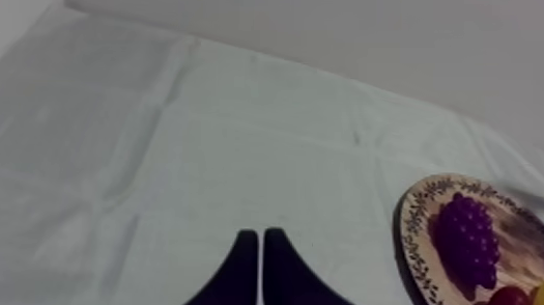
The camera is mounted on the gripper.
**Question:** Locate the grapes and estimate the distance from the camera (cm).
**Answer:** (467, 240), 38.8 cm

